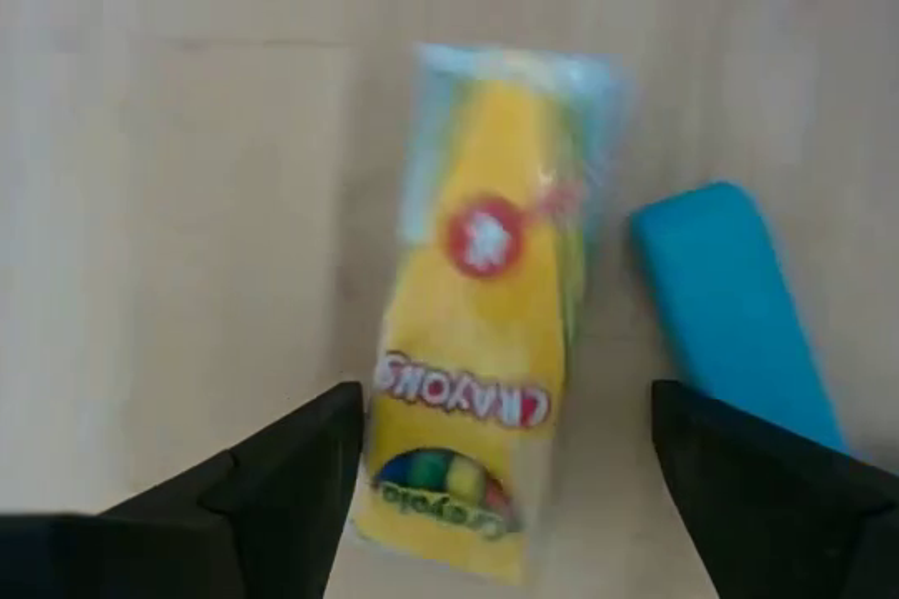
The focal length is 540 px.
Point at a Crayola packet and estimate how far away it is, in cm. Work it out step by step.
Pixel: (518, 108)
Endpoints: (450, 562), (525, 52)
Apparent span = sqrt((525 - 450)^2 + (562 - 52)^2) = 515 px
Physical span ≈ 9.0 cm
Depth = focal length * physical span / apparent span = 540 * 9.0 / 515 = 9.4 cm
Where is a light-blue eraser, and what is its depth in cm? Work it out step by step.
Pixel: (700, 233)
Endpoints: (675, 355), (795, 311)
Apparent span = sqrt((795 - 675)^2 + (355 - 311)^2) = 128 px
Physical span ≈ 2.1 cm
Depth = focal length * physical span / apparent span = 540 * 2.1 / 128 = 8.9 cm
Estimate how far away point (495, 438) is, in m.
0.091
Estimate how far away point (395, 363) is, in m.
0.094
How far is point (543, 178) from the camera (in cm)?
8.9
